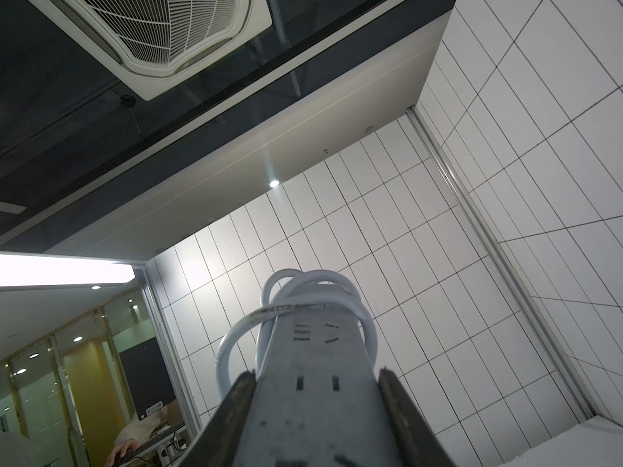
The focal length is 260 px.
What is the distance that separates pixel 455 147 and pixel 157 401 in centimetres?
123.9

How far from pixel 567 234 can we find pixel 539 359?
1.323ft

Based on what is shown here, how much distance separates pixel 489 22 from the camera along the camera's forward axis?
46.2cm

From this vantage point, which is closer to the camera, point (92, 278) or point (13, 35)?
point (92, 278)

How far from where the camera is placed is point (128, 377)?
906mm

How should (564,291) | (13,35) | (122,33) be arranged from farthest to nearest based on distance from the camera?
(13,35) → (122,33) → (564,291)

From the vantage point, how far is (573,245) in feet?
1.673

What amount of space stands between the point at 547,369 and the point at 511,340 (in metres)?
0.112

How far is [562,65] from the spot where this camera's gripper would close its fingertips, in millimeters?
554

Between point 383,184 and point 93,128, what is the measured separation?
234.9 cm

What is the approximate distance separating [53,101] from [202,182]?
108.2cm

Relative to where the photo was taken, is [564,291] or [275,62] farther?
[275,62]

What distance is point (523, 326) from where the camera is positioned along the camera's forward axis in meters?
0.731

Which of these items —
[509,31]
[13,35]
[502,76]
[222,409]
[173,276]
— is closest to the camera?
[222,409]

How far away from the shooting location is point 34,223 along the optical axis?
1.938m

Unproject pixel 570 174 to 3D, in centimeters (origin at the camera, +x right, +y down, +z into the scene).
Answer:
(46.1, -9.8, 45.1)

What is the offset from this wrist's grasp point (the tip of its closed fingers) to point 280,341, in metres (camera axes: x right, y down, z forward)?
(-0.017, -0.005, 0.024)

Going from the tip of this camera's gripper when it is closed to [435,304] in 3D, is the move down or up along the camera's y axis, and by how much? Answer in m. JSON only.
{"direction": "down", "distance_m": 0.149}

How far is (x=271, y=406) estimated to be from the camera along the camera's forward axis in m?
0.082

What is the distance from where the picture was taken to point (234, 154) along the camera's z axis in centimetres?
238.6

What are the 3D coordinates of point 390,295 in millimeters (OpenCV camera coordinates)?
(241, 177, 794)

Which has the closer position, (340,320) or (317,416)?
(317,416)

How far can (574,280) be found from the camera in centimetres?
54.5

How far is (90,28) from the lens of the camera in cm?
120.5

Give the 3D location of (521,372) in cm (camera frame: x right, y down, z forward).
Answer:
(59.1, 36.3, 71.7)

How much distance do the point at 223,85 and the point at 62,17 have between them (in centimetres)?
106.7

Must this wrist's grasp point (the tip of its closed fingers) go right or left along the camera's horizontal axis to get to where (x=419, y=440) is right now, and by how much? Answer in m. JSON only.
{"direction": "right", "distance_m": 0.023}
